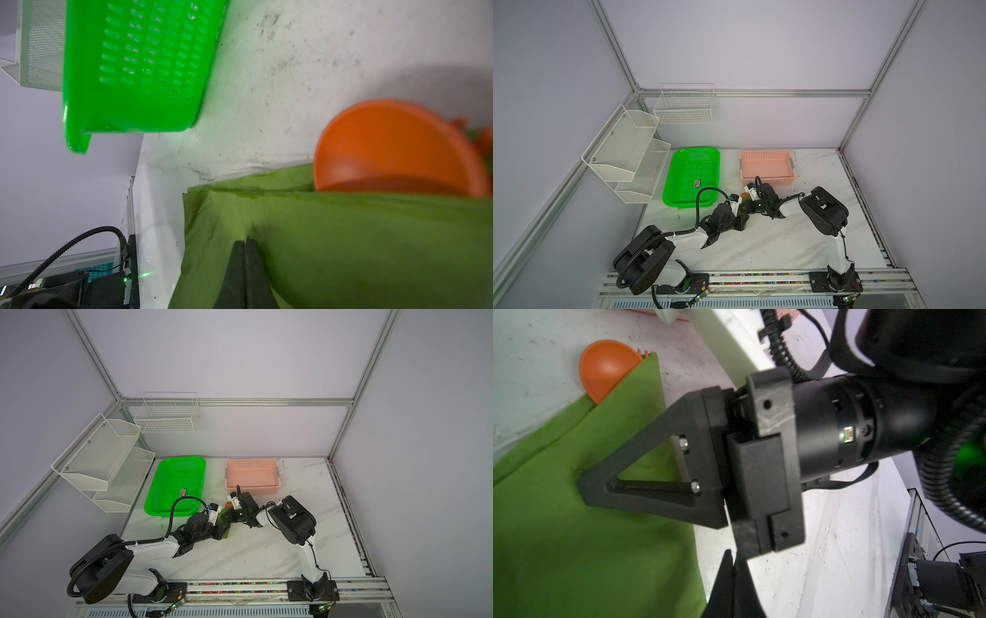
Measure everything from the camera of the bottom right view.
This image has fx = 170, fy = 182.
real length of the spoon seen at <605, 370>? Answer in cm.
3.8

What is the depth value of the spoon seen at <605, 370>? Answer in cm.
11.5

